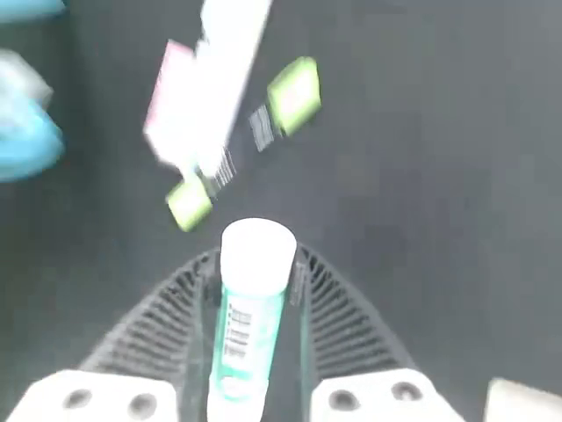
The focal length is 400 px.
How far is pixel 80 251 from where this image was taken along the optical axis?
0.828 ft

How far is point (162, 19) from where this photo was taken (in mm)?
285

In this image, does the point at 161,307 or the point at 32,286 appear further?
the point at 32,286

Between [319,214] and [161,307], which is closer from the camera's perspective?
[161,307]

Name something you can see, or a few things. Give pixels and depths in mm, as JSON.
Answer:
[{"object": "highlighter", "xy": [247, 141], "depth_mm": 289}, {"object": "white-capped teal pen", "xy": [250, 308], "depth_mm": 120}]

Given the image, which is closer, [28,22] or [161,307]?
[161,307]

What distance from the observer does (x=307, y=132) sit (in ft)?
0.990

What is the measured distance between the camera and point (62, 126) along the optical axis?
0.259 m

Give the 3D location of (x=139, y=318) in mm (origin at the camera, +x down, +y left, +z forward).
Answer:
(27, 33, 96)

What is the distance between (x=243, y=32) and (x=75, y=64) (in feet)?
0.390

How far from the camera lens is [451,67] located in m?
0.341

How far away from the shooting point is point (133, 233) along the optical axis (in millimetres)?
261

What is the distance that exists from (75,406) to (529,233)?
14.47 inches

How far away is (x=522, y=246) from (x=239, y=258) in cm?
31.2

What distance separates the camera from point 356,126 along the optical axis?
1.024 feet

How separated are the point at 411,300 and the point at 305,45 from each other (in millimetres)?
212

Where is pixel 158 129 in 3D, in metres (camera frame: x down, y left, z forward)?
(-0.052, 0.080, 0.272)

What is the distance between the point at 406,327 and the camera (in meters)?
0.302
